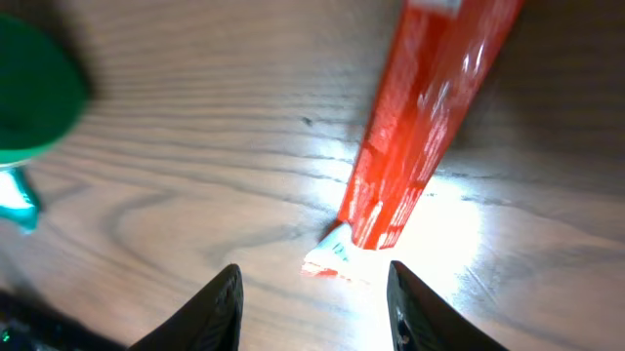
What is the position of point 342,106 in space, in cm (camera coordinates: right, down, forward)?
(1.2, -2.5, 11.6)

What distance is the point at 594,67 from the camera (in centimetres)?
8.2

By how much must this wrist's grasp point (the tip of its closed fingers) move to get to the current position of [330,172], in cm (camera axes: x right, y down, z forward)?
(0.9, -3.6, 3.5)

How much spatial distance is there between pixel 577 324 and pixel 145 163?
0.210m

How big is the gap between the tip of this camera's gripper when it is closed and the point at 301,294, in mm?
85

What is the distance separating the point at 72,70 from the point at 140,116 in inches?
1.61

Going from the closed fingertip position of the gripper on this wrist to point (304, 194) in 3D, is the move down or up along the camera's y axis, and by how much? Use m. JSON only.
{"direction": "up", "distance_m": 0.026}

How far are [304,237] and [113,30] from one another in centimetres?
13.0

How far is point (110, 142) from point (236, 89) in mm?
102

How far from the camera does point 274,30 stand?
11.3 cm

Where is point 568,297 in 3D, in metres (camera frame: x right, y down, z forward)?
(0.093, 0.044, 0.113)

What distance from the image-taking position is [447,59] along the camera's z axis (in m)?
0.086

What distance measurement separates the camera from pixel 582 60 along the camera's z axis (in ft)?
0.271

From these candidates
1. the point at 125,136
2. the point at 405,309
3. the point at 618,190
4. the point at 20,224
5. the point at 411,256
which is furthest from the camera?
the point at 20,224

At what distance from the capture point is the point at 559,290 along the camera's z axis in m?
0.113

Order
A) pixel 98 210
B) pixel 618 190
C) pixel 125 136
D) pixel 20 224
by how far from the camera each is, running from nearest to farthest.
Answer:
pixel 618 190
pixel 125 136
pixel 98 210
pixel 20 224

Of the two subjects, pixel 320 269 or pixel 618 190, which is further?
pixel 320 269

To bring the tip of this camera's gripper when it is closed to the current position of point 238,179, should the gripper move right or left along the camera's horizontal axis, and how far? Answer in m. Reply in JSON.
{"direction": "left", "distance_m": 0.034}

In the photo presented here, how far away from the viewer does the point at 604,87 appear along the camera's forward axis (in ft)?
0.273

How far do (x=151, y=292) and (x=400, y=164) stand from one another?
23.4 centimetres

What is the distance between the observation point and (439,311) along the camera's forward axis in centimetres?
6.7

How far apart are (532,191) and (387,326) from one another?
3.78 inches

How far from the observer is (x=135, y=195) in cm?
19.7

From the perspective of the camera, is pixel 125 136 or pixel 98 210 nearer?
pixel 125 136

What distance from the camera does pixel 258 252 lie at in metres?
0.172

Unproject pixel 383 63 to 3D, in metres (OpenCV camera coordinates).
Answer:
(0.024, -0.036, 0.103)
